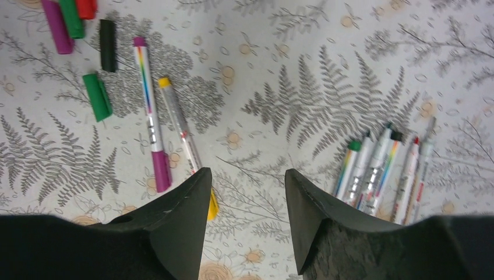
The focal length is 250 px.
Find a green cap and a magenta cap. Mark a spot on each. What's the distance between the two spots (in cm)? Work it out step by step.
Green cap: pixel (95, 86), depth ~ 22.0 cm
Magenta cap: pixel (64, 42), depth ~ 21.0 cm
Difference across the image ~ 4.0 cm
Depth difference = 22.0 - 21.0 = 1.0 cm
Total distance = sqrt(difference across the image**2 + depth difference**2) = sqrt(4.0**2 + 1.0**2) = 4.1 cm
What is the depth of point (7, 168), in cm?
25.2
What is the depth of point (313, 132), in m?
0.235
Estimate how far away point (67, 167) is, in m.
0.250
